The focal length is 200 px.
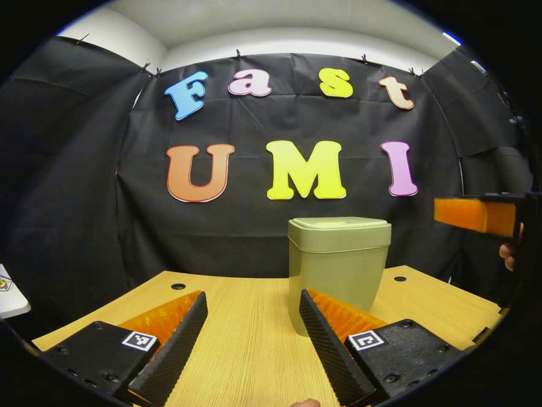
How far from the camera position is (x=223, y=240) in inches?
30.10

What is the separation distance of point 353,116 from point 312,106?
0.212m

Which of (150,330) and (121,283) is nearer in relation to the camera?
(150,330)

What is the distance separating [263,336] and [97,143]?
3.221ft

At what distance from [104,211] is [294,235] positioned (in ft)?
2.562

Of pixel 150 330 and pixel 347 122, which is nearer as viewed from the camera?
pixel 150 330

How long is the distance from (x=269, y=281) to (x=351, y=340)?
0.682 metres

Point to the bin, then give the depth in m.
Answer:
(337, 263), 0.306 m

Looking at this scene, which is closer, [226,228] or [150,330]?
[150,330]

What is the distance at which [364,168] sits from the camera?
0.808 metres

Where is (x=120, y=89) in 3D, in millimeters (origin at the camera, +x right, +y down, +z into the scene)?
(-733, -675, 593)

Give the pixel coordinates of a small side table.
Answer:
(4, 297)

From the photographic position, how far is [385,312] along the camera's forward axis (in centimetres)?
38.1

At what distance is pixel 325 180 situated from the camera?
0.823m

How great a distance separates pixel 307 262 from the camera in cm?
31.8

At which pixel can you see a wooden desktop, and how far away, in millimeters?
(248, 349), 276 millimeters

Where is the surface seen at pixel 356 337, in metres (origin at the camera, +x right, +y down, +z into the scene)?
(0.042, 0.070, 0.065)

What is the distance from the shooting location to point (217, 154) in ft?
2.656

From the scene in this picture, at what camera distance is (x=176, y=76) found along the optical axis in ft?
2.692

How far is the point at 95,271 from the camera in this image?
0.505m
